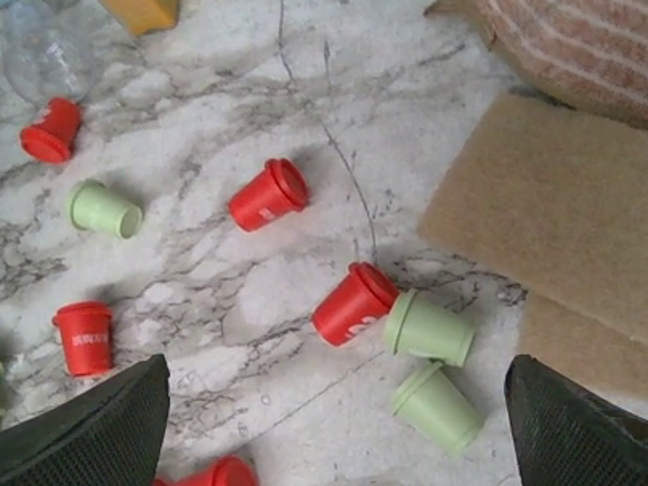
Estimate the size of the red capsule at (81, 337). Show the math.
Physical span ≈ 4.6 cm
Opposite edges: (81, 302), (83, 376)
Span in pixels = √((83 - 81)² + (376 - 302)²) = 74 px
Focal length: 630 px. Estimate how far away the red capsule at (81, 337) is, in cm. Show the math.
Distance from the camera = focal length × physical span / span in pixels = 630 × 4.6 / 74 = 39.2 cm
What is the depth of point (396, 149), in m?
0.387
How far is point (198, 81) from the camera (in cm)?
45.6
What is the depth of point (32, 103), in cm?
48.4
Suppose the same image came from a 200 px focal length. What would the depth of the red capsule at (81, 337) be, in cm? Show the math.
Distance from the camera = focal length × physical span / span in pixels = 200 × 4.6 / 74 = 12.4 cm
